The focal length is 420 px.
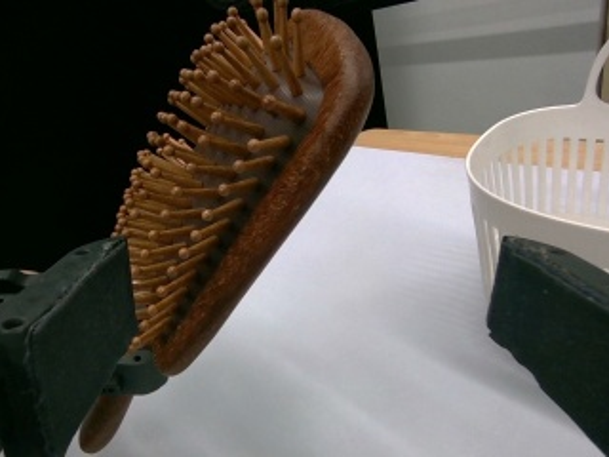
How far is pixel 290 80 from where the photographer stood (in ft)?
0.38

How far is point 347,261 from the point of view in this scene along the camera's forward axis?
13.63 inches

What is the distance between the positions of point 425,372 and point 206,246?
173 millimetres

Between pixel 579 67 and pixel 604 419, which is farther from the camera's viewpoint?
pixel 579 67

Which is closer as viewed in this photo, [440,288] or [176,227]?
[176,227]

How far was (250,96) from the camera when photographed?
12.1cm

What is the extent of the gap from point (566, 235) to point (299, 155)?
12.0 centimetres

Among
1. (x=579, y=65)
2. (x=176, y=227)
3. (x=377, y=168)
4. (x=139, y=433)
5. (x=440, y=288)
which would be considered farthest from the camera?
(x=579, y=65)

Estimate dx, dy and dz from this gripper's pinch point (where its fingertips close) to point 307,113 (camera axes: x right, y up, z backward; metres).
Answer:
(0.001, 0.037, 0.001)

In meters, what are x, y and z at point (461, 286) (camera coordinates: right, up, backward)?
(0.106, -0.040, -0.290)

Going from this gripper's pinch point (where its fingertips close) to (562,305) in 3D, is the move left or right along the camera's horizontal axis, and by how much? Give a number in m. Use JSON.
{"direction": "right", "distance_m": 0.047}

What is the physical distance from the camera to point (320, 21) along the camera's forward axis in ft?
0.37

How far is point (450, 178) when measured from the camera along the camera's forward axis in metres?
0.42

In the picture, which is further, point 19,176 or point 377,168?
point 19,176

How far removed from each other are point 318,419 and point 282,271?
0.15 metres

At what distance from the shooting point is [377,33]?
1550mm

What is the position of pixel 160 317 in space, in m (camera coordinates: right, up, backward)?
(-0.047, -0.029, -0.131)

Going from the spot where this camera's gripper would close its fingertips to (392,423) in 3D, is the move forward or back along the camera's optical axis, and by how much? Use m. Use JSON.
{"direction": "forward", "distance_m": 0.107}

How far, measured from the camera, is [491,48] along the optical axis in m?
1.33

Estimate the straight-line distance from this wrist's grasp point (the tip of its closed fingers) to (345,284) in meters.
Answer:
0.22

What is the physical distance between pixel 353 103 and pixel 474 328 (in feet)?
0.67

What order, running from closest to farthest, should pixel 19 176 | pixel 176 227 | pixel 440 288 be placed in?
pixel 176 227
pixel 440 288
pixel 19 176

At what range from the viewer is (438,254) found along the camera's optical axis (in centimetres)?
32.4

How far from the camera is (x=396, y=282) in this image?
1.019 ft

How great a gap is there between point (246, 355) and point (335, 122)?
8.83 inches

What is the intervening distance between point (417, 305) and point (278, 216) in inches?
8.07

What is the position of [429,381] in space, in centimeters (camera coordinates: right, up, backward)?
(6.9, -8.5, -23.6)
